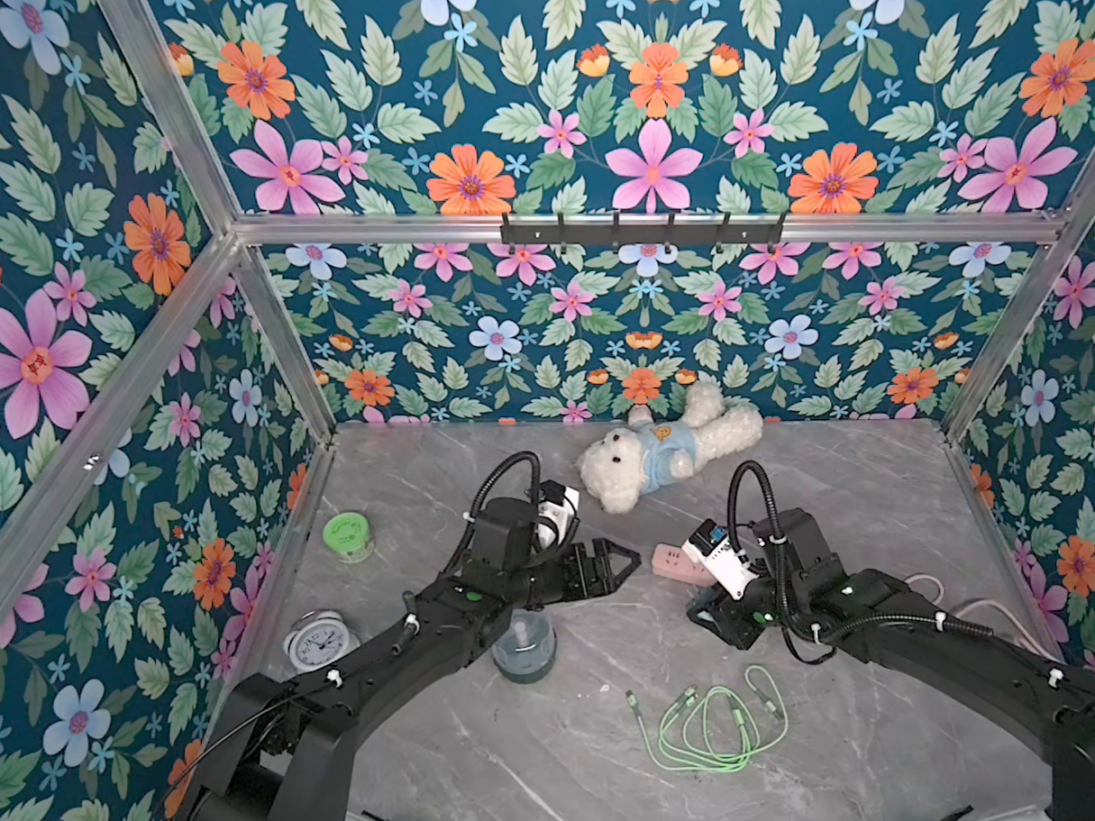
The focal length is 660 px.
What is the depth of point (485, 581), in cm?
68.6
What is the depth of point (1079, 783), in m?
0.43
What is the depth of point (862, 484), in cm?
114.8
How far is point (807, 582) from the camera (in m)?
0.67
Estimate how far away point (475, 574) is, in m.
0.69
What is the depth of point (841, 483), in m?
1.15
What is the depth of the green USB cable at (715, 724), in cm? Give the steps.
Actual size ~ 20.0 cm
Endpoints: (640, 739), (790, 710)
Size in the image = sqrt((790 - 640)**2 + (739 - 710)**2) = 153 px
Depth = focal length * actual size / size in the image = 660 * 20.0 / 153 = 86.3 cm
